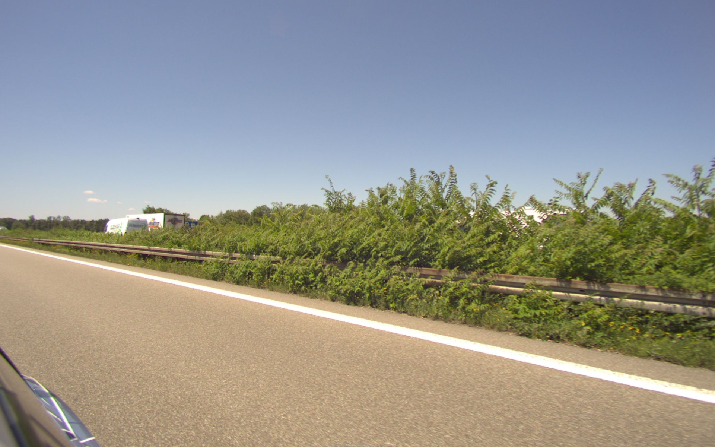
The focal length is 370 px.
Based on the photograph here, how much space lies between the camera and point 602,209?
6.85m

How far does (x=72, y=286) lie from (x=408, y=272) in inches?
351

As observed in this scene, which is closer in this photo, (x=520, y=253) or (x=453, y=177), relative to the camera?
(x=520, y=253)

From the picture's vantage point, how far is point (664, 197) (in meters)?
6.08

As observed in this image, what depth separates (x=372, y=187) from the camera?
31.0 feet

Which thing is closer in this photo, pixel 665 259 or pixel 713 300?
pixel 713 300

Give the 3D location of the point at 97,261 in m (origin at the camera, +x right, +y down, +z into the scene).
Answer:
(-12.09, 1.80, 17.63)

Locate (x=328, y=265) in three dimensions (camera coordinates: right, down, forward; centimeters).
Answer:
(-50, 90, 807)

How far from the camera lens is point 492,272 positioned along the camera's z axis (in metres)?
5.86

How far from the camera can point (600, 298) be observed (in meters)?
4.81

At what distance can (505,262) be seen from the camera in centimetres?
594

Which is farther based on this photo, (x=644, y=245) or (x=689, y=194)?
(x=689, y=194)

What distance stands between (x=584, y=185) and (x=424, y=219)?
9.28ft

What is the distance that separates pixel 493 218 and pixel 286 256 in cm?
486

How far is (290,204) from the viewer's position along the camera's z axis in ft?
37.1

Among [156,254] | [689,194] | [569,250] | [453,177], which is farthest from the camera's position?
[156,254]

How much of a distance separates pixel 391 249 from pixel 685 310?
4.38m

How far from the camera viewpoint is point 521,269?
5.60 meters

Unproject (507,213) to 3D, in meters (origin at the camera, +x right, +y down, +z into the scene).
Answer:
(3.05, -0.17, 7.31)

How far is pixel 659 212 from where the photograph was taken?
549 cm

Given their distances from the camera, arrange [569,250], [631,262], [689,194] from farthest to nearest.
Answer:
[689,194] → [569,250] → [631,262]

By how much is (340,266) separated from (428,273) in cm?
204

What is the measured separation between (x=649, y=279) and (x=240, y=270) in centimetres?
892
